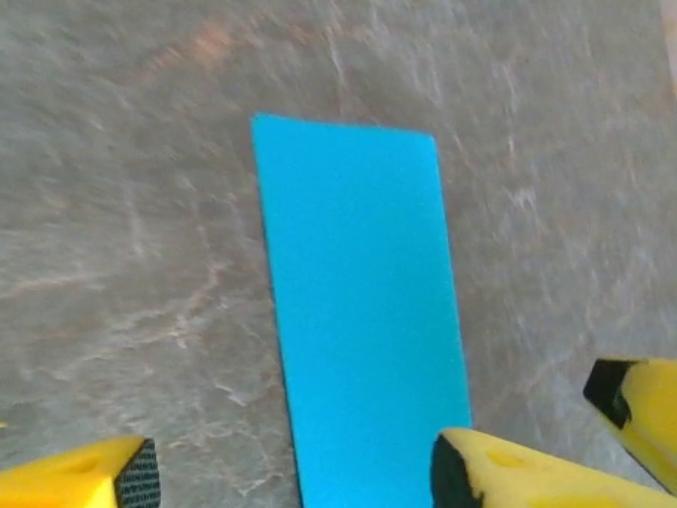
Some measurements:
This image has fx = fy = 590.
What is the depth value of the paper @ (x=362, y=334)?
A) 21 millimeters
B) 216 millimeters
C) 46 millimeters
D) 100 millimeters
B) 216 millimeters
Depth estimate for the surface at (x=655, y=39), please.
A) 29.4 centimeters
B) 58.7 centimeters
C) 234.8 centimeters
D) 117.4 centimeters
B) 58.7 centimeters
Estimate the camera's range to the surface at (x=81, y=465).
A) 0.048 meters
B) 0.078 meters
B) 0.078 meters
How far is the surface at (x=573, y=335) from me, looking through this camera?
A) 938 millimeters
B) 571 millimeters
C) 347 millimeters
C) 347 millimeters
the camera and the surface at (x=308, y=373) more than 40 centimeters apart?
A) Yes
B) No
B) No
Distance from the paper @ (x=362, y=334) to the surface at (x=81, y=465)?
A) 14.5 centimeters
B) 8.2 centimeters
A) 14.5 centimeters
